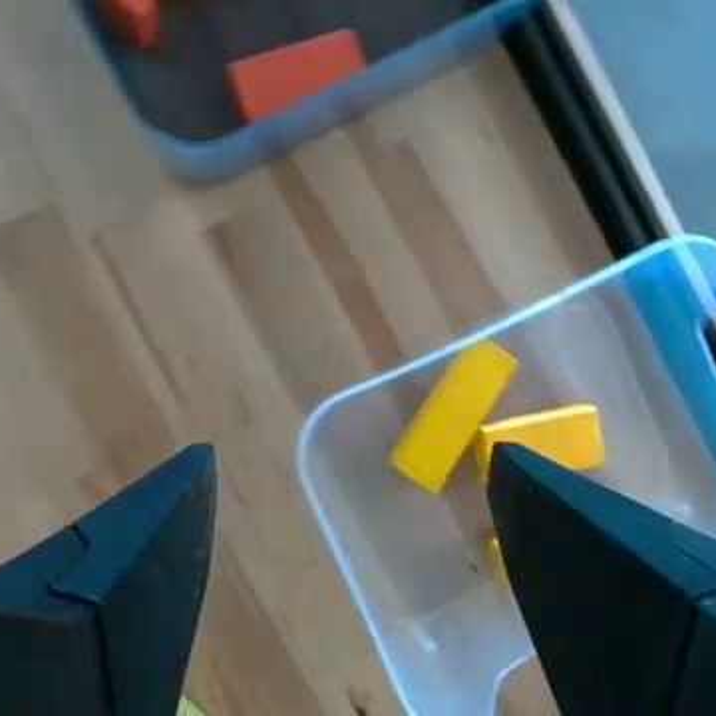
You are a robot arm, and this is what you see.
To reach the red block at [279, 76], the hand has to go left.
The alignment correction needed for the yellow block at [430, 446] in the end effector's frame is 50 mm to the right and 89 mm down.
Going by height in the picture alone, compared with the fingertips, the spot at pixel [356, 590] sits lower.
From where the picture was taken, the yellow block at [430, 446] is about 303 mm away.
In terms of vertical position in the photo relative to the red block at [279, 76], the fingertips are further down.
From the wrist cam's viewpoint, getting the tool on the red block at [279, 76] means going up.
